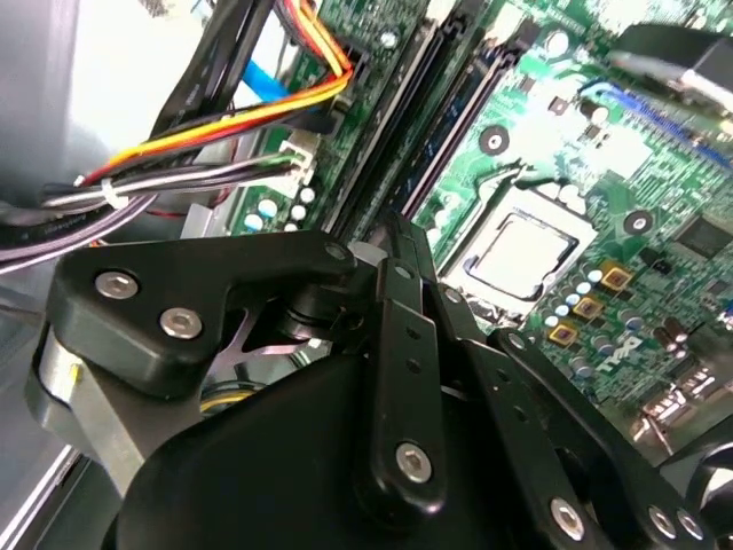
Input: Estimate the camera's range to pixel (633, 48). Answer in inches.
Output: 4.9
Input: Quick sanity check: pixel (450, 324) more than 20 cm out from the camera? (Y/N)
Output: N
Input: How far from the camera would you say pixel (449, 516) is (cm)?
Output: 6.5
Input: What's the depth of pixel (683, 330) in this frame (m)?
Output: 0.219
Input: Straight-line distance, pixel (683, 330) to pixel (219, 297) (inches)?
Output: 9.0
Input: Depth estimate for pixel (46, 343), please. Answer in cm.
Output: 7.4
